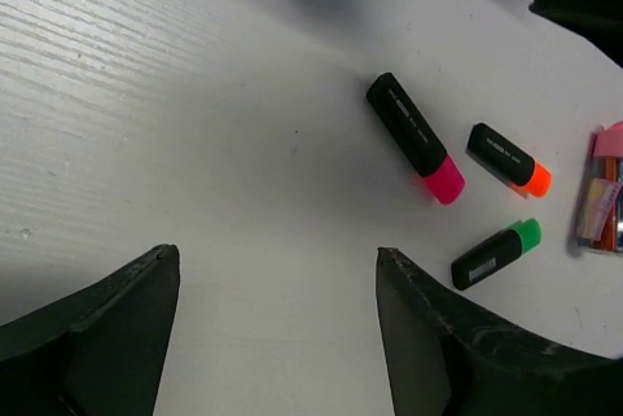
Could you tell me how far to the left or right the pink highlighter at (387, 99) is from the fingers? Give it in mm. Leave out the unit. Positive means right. 63
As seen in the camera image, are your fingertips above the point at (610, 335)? yes
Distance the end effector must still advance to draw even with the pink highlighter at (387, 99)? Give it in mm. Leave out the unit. 167
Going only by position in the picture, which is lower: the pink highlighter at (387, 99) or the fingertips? the fingertips
